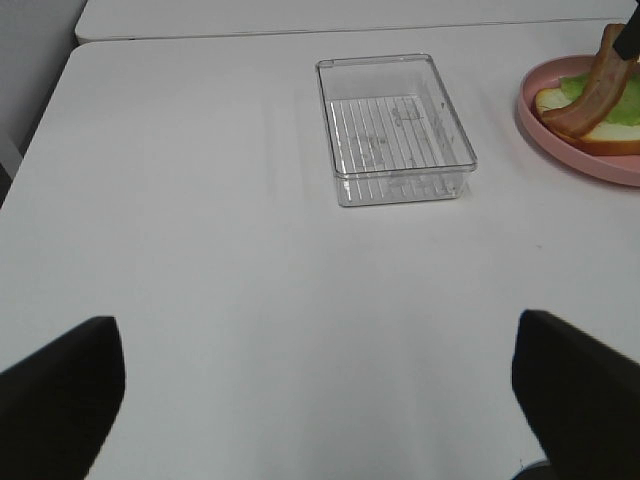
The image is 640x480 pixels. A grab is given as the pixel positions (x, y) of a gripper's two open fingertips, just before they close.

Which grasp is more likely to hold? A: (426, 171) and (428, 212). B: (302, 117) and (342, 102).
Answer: A

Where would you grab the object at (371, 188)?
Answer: [[427, 145], [472, 140]]

